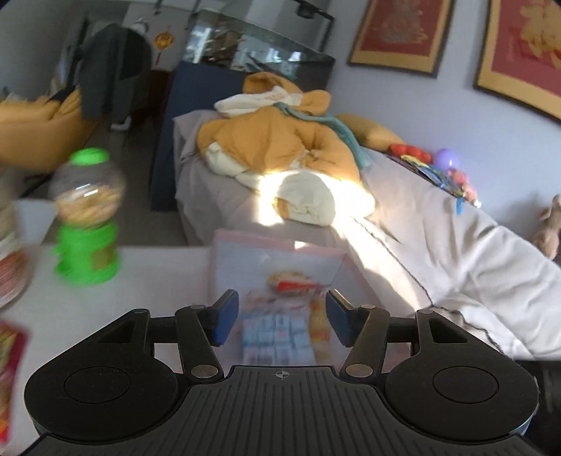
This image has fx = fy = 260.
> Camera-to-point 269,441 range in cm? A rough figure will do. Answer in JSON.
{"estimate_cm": 4}
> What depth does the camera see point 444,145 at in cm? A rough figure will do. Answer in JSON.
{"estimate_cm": 99}
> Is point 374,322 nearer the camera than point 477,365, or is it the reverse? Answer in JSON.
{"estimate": "point 477,365"}
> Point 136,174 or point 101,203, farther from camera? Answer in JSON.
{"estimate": "point 136,174"}
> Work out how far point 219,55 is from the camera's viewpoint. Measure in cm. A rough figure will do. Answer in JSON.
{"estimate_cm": 130}
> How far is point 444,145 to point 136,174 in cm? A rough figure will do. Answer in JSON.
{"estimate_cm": 208}
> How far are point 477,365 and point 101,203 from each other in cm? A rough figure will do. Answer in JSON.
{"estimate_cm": 31}
